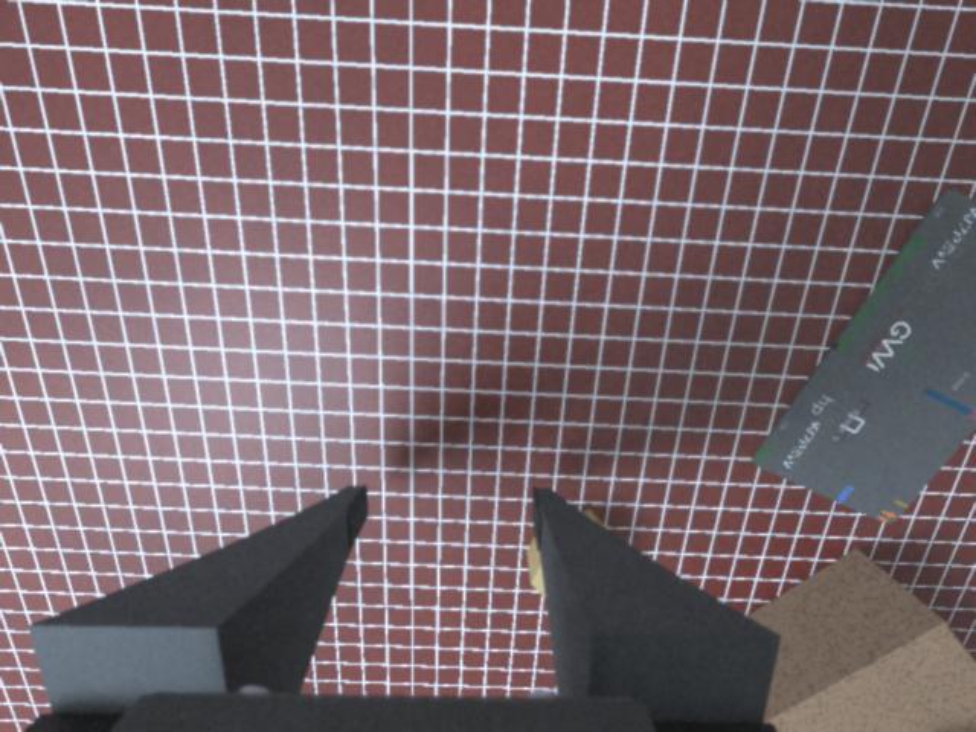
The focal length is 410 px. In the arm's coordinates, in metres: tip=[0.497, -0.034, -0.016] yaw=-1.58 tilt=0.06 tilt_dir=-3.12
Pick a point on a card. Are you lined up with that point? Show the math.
Card: at (891, 377)
Where the gripper would land: (453, 476)
Error right in the image ≈ 0.126 m
Error up in the image ≈ 0.034 m
Image right, in the arm's axes = (cos(yaw), sin(yaw)) = (cos(-1.58), sin(-1.58)) = (-0.009, -1.000)
Image up, in the arm's axes = (-sin(yaw), cos(yaw)) = (1.000, -0.009)
Move = error right · image right + error up · image up = 0.126 · (-0.009, -1.000) + 0.034 · (1.000, -0.009) = (0.033, -0.126) m
Target = tip + move = (0.497, -0.034) + (0.033, -0.126) = (0.530, -0.160) m
Length of the move = √(0.033² + (-0.126)²) = 0.130 m
Lined up (within 0.02 m)? 0.130 ≥ 0.02, so no
